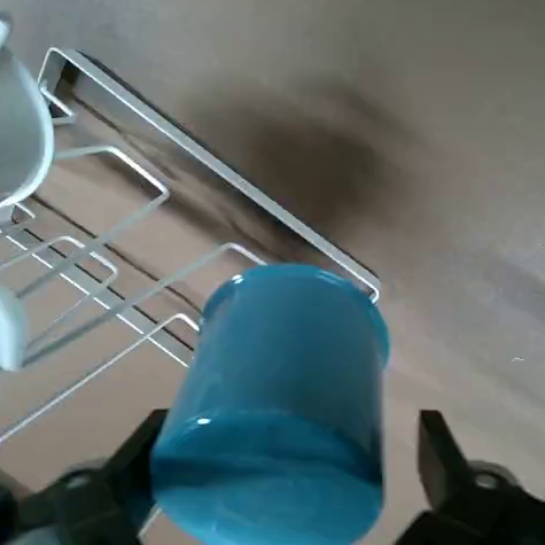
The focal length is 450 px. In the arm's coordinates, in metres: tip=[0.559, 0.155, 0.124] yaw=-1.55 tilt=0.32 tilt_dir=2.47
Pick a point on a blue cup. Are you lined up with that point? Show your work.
Blue cup: pixel (283, 407)
Going straight down, the gripper lands at: (300, 420)
Error right in the image ≈ 0.008 m (measured parallel to the ground, though from here the point appears left of the landing spot)
Error up in the image ≈ 0.036 m
Image right, in the arm's axes = (cos(yaw), sin(yaw)) = (cos(-1.55), sin(-1.55)) = (0.021, -1.000)
Image up, in the arm's axes = (-sin(yaw), cos(yaw)) = (1.000, 0.021)
Move = error right × image right + error up × image up = 0.008 × (0.021, -1.000) + 0.036 × (1.000, 0.021) = (0.036, -0.007) m
New position = tip + move = (0.559, 0.155) + (0.036, -0.007) = (0.595, 0.148) m
Distance to move = √(0.036² + (-0.007)²) = 0.037 m
Lined up (within 0.02 m)? 0.037 ≥ 0.02, so no
